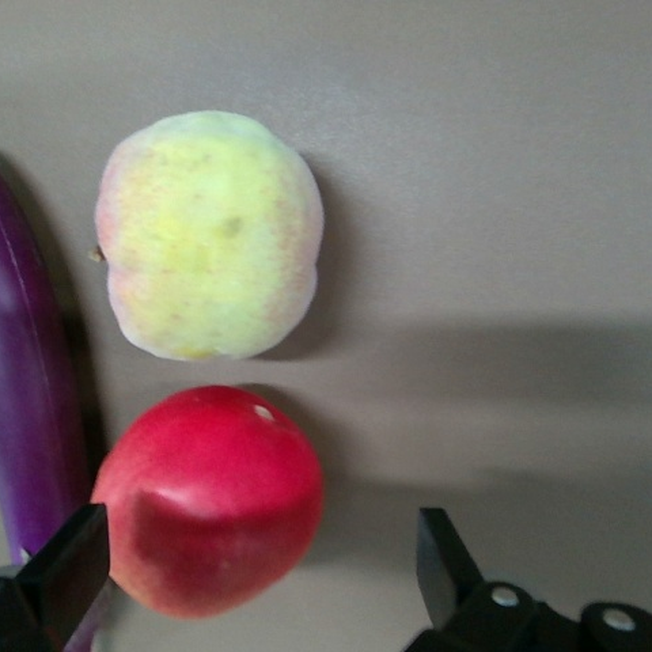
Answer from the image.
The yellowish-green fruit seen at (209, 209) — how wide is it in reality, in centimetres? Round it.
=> 7cm.
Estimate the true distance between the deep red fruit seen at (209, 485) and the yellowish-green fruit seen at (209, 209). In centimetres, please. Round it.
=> 8cm.
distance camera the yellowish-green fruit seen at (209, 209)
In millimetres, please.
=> 140mm.
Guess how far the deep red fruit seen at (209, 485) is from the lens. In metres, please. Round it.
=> 0.16m.
